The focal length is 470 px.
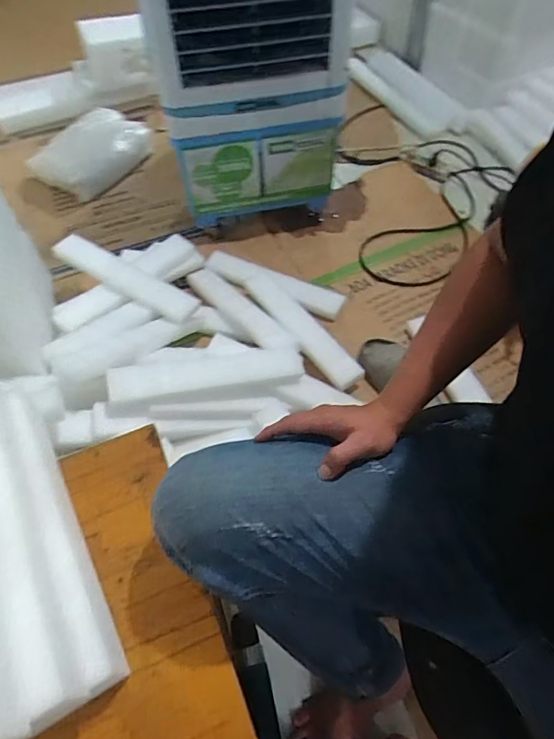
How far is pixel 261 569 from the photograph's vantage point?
0.499 metres

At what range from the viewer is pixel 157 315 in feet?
3.851

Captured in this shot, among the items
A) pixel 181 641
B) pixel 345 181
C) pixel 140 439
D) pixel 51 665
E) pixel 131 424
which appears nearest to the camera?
pixel 51 665

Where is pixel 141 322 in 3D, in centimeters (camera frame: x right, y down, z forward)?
(-32.8, -11.4, 114.0)

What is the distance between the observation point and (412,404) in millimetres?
544

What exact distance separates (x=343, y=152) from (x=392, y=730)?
5.659 ft

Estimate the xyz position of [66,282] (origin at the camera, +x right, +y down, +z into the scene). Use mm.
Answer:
(-608, -251, 1367)

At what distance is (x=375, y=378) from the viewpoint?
115.2cm

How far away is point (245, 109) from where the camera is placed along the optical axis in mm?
1181

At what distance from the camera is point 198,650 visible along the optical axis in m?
0.584

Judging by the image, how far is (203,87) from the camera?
1114mm

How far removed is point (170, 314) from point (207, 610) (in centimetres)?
74.3

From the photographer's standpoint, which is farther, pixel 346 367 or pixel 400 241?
pixel 400 241

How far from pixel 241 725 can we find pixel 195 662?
0.084 m

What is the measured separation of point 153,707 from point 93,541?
0.716ft

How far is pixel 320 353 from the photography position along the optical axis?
47.67 inches

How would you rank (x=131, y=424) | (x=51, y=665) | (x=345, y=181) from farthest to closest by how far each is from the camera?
(x=345, y=181), (x=131, y=424), (x=51, y=665)

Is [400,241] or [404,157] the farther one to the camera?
[404,157]

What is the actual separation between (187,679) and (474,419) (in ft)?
1.593

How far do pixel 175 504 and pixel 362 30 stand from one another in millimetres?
2412

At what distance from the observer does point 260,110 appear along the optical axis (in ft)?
3.908

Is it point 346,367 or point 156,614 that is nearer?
point 156,614

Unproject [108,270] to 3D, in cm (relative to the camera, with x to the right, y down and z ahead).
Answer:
(-42.9, -25.0, 120.0)
